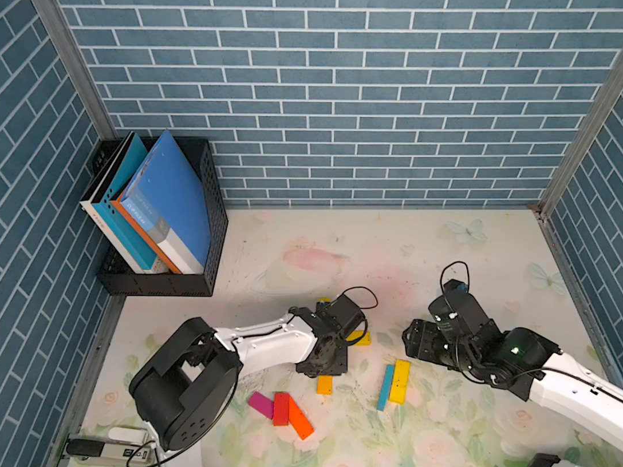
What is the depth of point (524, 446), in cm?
82.9
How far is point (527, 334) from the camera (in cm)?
56.7
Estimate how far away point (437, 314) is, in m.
0.611
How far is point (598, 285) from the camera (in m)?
1.047
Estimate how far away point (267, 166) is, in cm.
116.8
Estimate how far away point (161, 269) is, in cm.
101.0
